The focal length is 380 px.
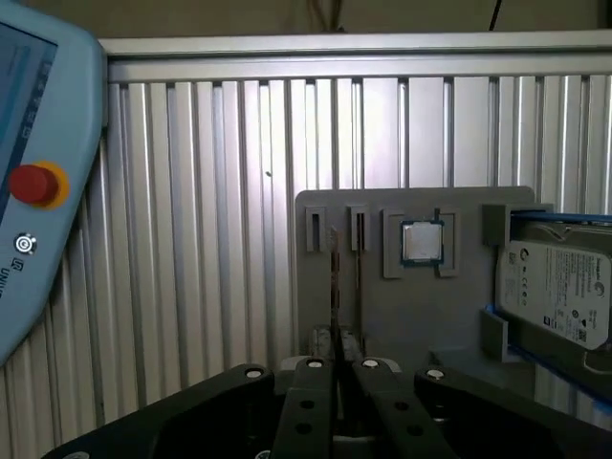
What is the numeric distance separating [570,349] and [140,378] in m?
0.34

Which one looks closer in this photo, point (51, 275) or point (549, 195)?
point (51, 275)

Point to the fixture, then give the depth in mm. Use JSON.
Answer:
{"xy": [459, 316], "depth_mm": 327}

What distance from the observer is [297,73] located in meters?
0.32

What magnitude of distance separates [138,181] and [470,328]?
0.32 m

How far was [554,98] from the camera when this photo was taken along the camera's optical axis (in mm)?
321

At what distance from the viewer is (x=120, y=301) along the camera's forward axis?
333mm

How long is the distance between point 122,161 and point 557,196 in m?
0.38

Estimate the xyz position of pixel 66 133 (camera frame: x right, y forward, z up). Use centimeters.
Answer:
(-18.6, 28.9, 7.8)

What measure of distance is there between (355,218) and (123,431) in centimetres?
23.9

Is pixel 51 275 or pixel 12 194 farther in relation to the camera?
pixel 51 275

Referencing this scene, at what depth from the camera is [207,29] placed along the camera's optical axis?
14.07 inches

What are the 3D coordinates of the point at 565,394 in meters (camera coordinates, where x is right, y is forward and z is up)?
(0.236, 0.341, -0.146)

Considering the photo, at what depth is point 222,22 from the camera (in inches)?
14.17

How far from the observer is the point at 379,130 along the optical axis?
322mm

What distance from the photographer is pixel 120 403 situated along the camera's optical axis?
340 millimetres

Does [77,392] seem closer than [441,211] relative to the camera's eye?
No

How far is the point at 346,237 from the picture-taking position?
31.6 centimetres
